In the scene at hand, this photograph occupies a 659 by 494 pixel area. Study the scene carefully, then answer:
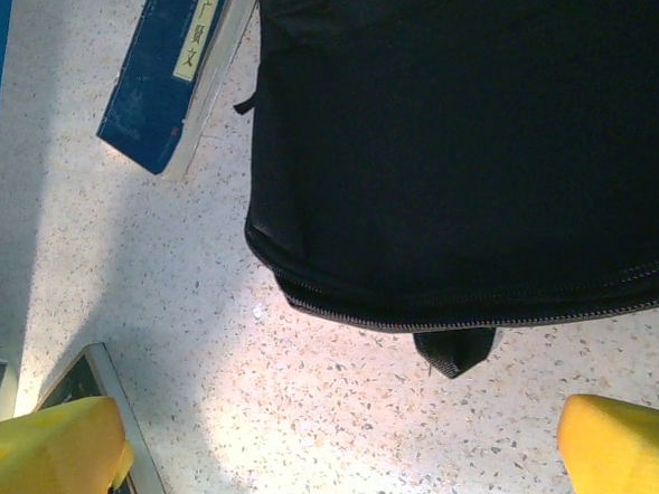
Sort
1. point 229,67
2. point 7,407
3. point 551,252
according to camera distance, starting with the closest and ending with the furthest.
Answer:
point 551,252 < point 229,67 < point 7,407

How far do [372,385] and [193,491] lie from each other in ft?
0.561

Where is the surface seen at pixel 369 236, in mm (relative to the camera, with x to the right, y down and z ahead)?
(20, -5, 222)

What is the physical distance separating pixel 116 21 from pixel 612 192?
1.530 feet

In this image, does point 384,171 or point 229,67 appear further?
point 229,67

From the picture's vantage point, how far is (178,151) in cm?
34.9

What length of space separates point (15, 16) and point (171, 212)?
43.1 cm

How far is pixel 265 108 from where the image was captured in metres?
0.263

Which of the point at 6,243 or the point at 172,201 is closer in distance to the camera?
the point at 172,201

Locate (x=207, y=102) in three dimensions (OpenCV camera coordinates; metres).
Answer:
(-0.098, -0.116, 0.353)

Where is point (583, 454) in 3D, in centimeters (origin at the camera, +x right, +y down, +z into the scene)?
(5.0, 4.1, 8.4)

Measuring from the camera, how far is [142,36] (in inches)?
15.64

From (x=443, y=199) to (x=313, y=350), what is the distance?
0.424 ft

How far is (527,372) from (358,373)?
9.4 cm

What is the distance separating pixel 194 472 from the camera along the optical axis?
318 mm

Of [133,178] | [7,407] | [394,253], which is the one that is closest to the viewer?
[394,253]

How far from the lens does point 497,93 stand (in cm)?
20.7

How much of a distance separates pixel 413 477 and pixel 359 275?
11.8cm

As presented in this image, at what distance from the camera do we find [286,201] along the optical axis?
234 mm

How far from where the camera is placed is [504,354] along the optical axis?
0.220 metres

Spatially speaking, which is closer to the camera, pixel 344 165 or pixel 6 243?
pixel 344 165

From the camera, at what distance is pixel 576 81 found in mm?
194

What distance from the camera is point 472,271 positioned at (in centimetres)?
19.7
